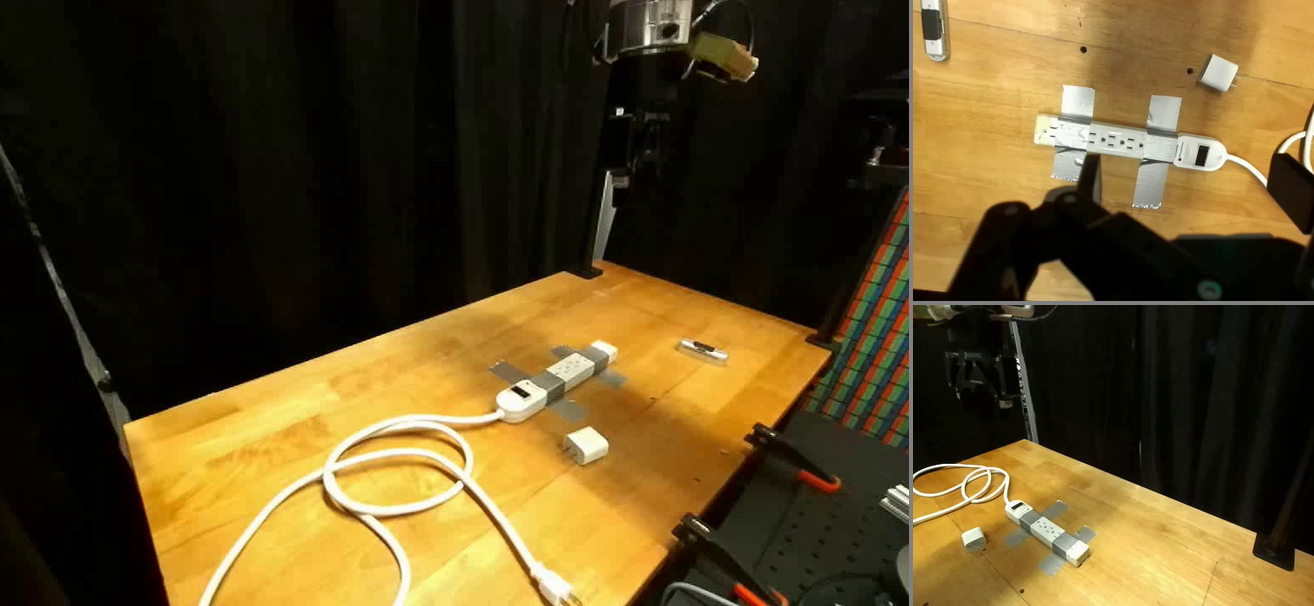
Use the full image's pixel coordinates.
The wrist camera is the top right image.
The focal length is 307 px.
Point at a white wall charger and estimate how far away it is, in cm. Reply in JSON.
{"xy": [1218, 74], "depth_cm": 43.6}
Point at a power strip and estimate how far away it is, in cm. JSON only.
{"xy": [1119, 141], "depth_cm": 45.3}
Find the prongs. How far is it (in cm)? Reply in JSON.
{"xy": [1236, 77], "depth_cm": 45.8}
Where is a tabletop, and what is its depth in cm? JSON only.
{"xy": [981, 96], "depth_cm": 45.7}
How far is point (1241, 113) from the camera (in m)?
0.475
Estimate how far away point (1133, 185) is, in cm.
50.2
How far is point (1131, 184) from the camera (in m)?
0.500
